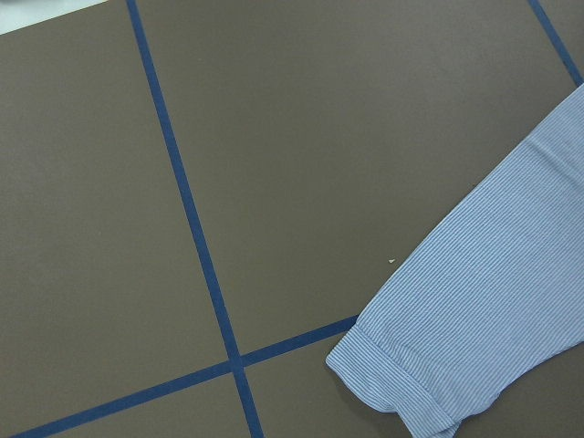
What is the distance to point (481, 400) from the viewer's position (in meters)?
0.345

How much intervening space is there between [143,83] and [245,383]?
30.7 centimetres

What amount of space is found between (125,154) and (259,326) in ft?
0.688

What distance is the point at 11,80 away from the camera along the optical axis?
0.436 meters

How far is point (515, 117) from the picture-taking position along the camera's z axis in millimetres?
411

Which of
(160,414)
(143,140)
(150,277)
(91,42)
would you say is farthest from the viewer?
(91,42)

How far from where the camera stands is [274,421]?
0.353 m

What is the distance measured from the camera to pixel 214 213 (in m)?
0.396

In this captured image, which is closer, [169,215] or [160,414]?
[160,414]

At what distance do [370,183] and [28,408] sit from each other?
1.177 feet

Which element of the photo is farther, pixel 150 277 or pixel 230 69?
pixel 230 69

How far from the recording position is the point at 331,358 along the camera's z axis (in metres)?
0.357

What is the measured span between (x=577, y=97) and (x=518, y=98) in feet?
0.176

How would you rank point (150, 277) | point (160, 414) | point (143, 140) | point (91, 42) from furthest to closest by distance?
point (91, 42) > point (143, 140) > point (150, 277) > point (160, 414)

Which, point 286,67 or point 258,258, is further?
point 286,67

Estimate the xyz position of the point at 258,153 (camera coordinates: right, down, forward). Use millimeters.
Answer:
(-33, -65, 409)

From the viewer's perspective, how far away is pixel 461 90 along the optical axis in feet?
1.373

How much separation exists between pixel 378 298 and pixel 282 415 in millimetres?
127

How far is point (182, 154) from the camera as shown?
41.1 centimetres

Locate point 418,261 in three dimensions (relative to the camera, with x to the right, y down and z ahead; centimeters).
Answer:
(11.2, 3.6, 37.9)

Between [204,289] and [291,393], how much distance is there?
0.117 m

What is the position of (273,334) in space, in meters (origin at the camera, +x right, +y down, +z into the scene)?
(-0.017, 0.098, 0.370)

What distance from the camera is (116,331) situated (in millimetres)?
373
